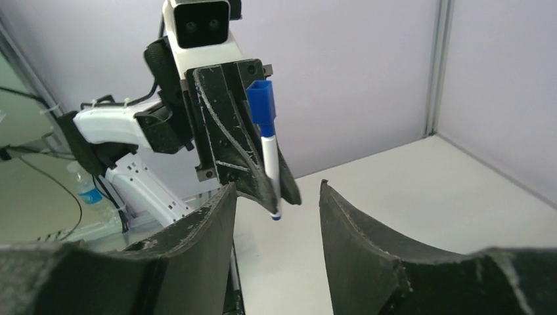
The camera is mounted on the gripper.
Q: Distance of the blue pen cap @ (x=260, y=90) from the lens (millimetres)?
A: 153
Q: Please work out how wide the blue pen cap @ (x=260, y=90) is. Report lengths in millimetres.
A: 14
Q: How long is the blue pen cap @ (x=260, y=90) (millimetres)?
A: 33
